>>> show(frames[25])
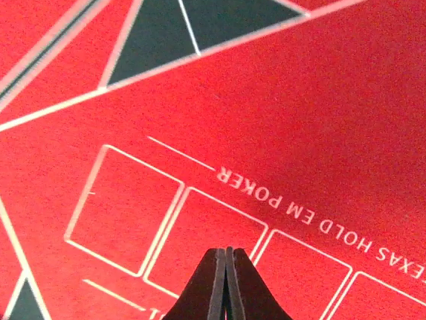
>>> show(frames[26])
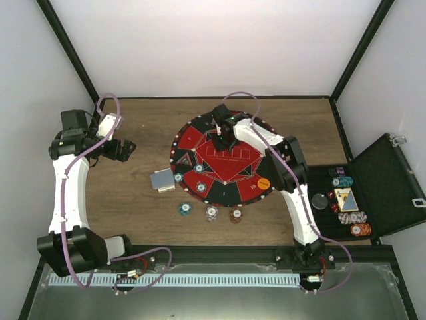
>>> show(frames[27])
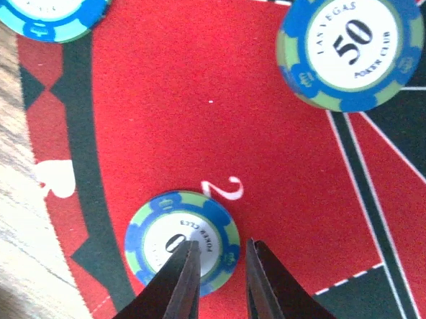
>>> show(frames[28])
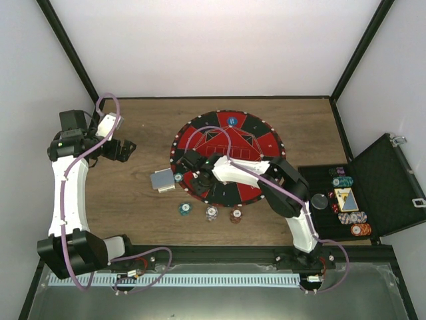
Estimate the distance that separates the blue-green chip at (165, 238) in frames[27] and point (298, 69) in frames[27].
6.9 cm

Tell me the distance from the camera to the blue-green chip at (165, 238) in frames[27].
9.7 cm

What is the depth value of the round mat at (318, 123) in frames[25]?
10.6 cm

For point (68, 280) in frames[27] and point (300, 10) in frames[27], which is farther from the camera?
Point (68, 280) in frames[27]

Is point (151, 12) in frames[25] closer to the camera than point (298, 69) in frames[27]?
No

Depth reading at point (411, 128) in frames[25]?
10.3 cm

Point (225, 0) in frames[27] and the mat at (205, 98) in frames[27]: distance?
3.1 cm

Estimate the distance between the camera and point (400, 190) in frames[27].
9.6 cm

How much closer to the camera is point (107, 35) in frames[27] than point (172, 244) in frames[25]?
2.8 cm

